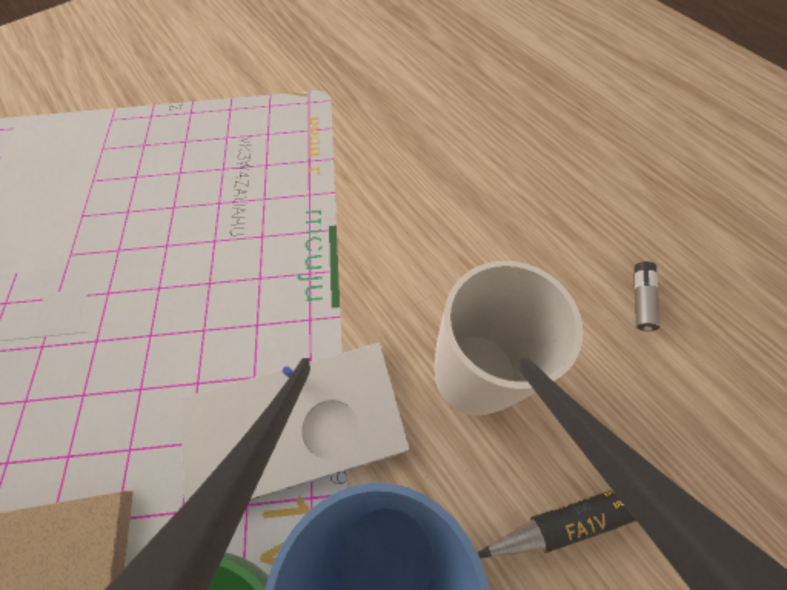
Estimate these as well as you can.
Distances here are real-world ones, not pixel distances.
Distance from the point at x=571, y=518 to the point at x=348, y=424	5.4 inches
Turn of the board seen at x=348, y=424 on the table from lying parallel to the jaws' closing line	15°
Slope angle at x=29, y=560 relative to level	0°
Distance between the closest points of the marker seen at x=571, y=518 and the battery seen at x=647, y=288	3.8 inches
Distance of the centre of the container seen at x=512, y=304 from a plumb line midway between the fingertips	2.0 inches
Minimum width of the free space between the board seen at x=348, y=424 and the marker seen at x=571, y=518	2.5 inches
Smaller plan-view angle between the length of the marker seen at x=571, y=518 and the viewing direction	77°
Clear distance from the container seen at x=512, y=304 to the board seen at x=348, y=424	1.1 inches
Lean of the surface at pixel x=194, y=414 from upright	90°
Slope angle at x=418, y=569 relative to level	0°
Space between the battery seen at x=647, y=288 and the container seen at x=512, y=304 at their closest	3.6 inches
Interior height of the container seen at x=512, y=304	3.7 inches
